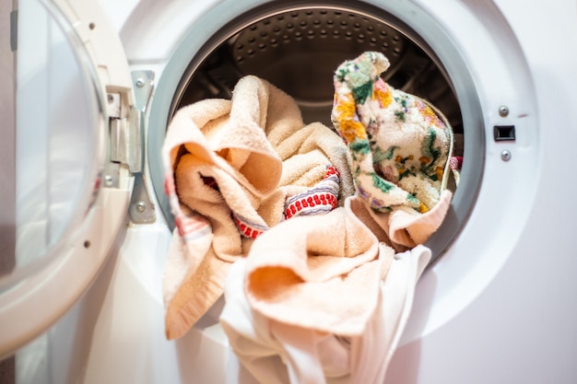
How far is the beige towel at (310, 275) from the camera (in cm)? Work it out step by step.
Endpoints: (245, 264), (391, 264)
Real span ≈ 16.0 cm
Apparent span = 391 - 245 = 146 px
Focal length ≈ 480 px
Depth = focal length × real span / apparent span = 480 × 16.0 / 146 = 52.6 cm
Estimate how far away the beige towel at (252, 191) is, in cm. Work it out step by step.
Endpoints: (162, 295), (344, 145)
Real span ≈ 29.7 cm
Apparent span = √((344 - 162)² + (295 - 145)²) = 236 px
Depth = focal length × real span / apparent span = 480 × 29.7 / 236 = 60.4 cm
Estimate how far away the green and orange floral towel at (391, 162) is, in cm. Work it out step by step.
Endpoints: (364, 52), (428, 236)
Real span ≈ 25.4 cm
Apparent span = √((428 - 364)² + (236 - 52)²) = 195 px
Depth = focal length × real span / apparent span = 480 × 25.4 / 195 = 62.5 cm
